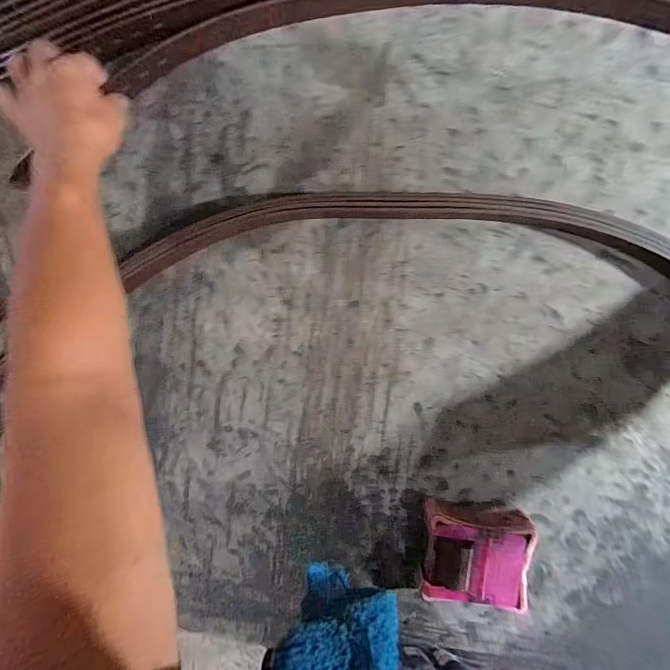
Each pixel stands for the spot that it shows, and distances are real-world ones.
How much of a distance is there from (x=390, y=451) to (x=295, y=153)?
36.0cm

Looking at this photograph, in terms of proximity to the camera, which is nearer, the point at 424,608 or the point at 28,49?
the point at 28,49

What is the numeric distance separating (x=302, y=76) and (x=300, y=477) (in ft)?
1.500

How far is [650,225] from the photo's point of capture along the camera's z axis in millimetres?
372

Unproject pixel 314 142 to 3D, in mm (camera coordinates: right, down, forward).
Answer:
(-23, -214, 397)

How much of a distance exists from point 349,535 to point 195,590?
21.1 centimetres

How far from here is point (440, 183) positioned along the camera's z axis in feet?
1.283

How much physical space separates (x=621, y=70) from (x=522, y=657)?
657mm

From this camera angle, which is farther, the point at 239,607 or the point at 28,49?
the point at 239,607

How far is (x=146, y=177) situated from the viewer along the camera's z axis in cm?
42.5

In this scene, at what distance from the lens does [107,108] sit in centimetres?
34.7

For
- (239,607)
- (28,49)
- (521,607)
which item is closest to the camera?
(28,49)

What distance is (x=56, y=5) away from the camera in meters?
0.358

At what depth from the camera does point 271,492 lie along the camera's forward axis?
44.0 centimetres

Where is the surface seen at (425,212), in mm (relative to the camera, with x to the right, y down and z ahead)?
(100, -136, 397)

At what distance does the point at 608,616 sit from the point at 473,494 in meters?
0.208

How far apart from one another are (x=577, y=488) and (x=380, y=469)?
0.223 metres

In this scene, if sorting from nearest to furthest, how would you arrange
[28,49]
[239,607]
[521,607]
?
[28,49] → [521,607] → [239,607]

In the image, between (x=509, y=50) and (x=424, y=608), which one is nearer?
(x=509, y=50)

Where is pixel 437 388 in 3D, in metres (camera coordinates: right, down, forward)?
(0.119, 0.061, 0.416)

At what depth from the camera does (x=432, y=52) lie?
37.6 centimetres

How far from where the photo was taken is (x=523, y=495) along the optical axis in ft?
1.369

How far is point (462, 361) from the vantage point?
1.346ft
